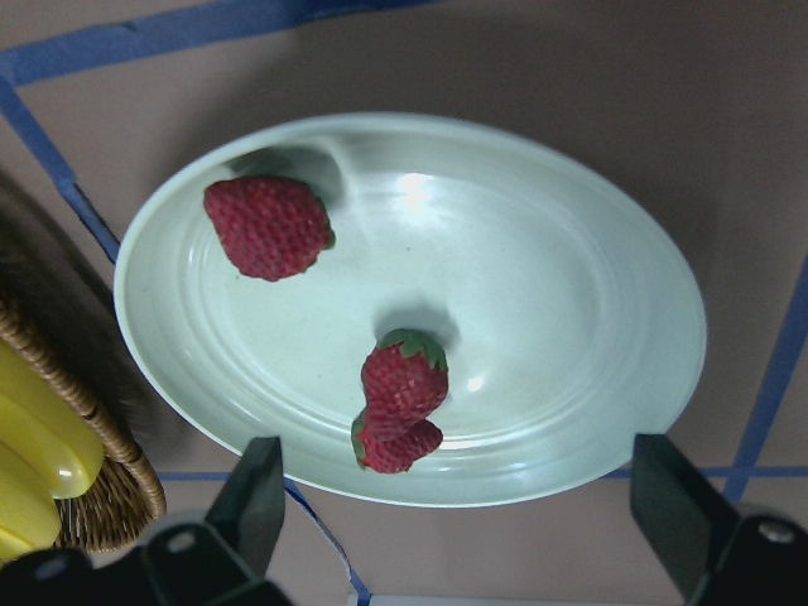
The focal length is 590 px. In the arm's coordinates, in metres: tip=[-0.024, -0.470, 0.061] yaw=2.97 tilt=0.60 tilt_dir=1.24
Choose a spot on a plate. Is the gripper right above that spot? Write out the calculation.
Plate: pixel (481, 240)
Spot straight below the gripper: (467, 289)
Gap right in the picture ≈ 0.003 m
Gap up in the picture ≈ 0.023 m
Picture right, in the arm's axes = (cos(yaw), sin(yaw)) = (cos(2.97), sin(2.97)) = (-0.985, 0.171)
Picture up, in the arm's axes = (-sin(yaw), cos(yaw)) = (-0.171, -0.985)
Move = gap right × picture right + gap up × picture up = 0.003 × (-0.985, 0.171) + 0.023 × (-0.171, -0.985) = (-0.007, -0.022) m
Goal = tip + move = (-0.024, -0.470) + (-0.007, -0.022) = (-0.031, -0.492) m
Length of the move = √((-0.007)² + (-0.022)²) = 0.023 m
Lined up (within 0.02 m)? 0.023 ≥ 0.02, so no
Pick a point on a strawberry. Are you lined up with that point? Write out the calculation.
Strawberry: pixel (270, 221)
Spot straight below the gripper: (467, 289)
Gap right in the picture ≈ -0.053 m
Gap up in the picture ≈ 0.045 m
Picture right, in the arm's axes = (cos(yaw), sin(yaw)) = (cos(2.97), sin(2.97)) = (-0.985, 0.171)
Picture up, in the arm's axes = (-sin(yaw), cos(yaw)) = (-0.171, -0.985)
Move = gap right × picture right + gap up × picture up = -0.053 × (-0.985, 0.171) + 0.045 × (-0.171, -0.985) = (0.045, -0.053) m
Goal = tip + move = (-0.024, -0.470) + (0.045, -0.053) = (0.021, -0.523) m
Length of the move = √(0.045² + (-0.053)²) = 0.070 m
Lined up (within 0.02 m)? 0.070 ≥ 0.02, so no
